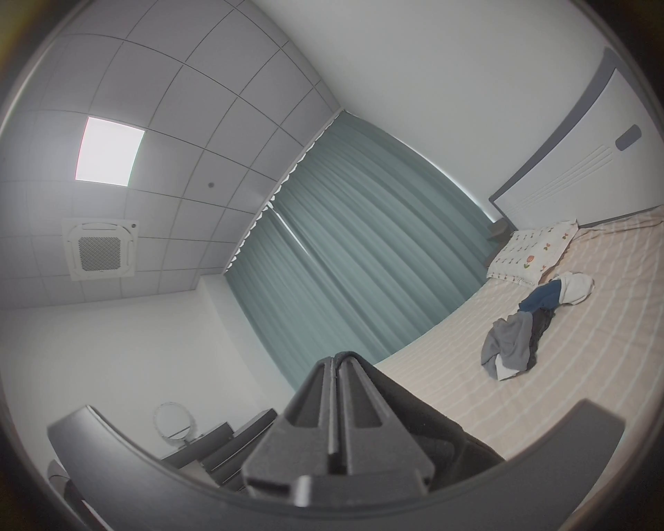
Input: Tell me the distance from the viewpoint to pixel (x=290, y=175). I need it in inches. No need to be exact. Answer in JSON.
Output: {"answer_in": 92}
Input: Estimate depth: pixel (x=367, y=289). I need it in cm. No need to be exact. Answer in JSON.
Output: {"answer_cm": 190}
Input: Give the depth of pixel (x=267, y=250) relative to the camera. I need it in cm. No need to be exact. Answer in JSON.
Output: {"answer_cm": 253}
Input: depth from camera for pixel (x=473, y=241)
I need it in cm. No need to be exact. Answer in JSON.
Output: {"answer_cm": 142}
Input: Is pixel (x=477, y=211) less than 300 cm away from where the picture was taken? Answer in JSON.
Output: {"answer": true}
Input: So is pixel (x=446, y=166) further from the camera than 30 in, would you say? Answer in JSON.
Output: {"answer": true}
